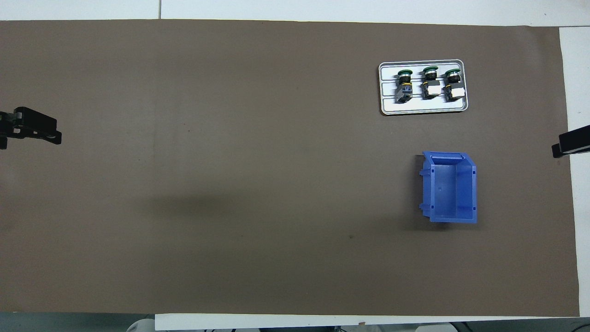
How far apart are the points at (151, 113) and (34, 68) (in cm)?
35.9
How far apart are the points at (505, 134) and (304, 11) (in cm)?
64.9
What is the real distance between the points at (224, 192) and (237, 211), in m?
0.061
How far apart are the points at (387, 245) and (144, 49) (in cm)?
85.4
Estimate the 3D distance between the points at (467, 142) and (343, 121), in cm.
34.1
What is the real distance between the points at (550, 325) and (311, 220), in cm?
156.3
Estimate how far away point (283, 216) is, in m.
0.842
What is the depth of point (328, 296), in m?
0.821
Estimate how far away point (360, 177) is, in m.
0.849
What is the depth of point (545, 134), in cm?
85.8
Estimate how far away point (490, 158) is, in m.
0.851
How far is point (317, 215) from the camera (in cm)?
84.3
